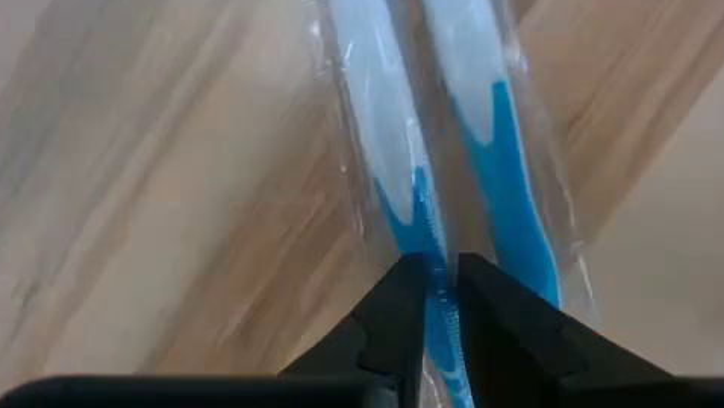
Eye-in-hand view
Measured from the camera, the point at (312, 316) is 5 in away.
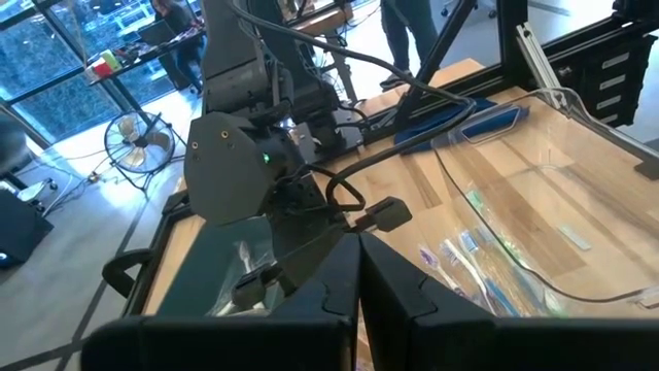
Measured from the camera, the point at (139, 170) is 121 in away.
